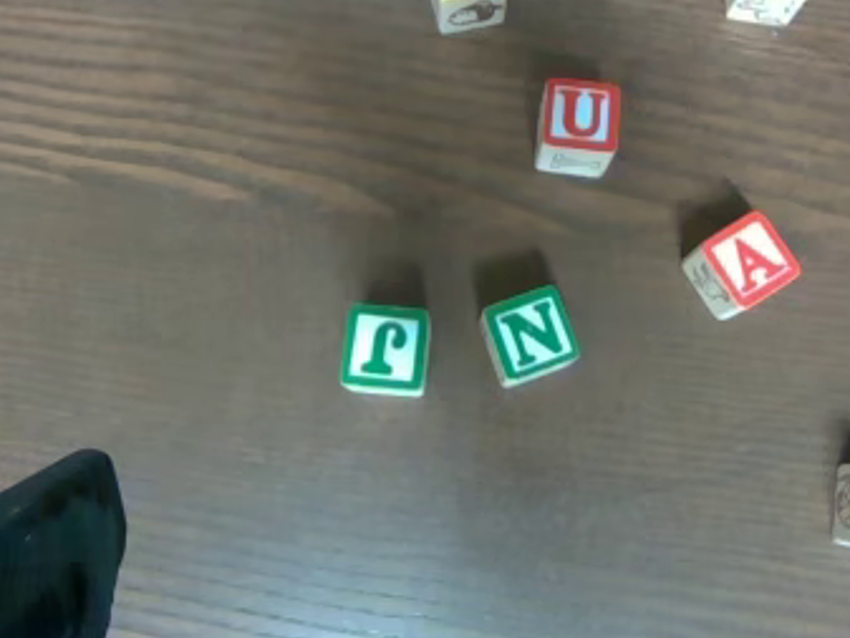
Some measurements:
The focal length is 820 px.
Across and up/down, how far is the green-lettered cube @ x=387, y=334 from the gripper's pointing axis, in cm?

3.7 cm left, 10.2 cm down

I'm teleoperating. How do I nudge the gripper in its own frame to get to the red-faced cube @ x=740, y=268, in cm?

9.7 cm right, 8.7 cm down, 20.3 cm forward

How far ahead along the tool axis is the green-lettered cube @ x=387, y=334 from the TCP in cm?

18.1 cm

